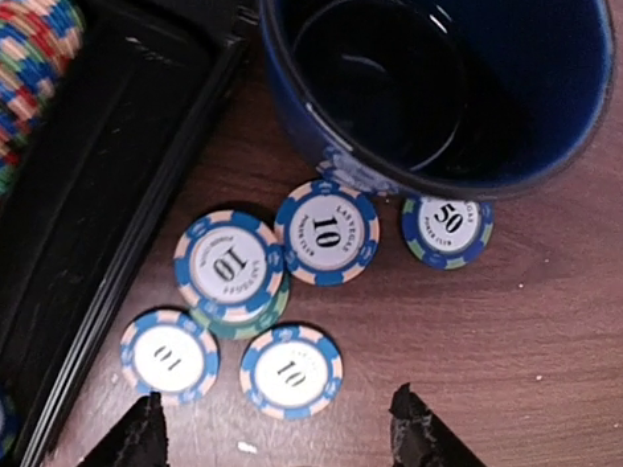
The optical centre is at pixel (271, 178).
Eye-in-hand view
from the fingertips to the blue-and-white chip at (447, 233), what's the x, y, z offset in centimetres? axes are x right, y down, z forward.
(6.8, -3.3, 7.5)
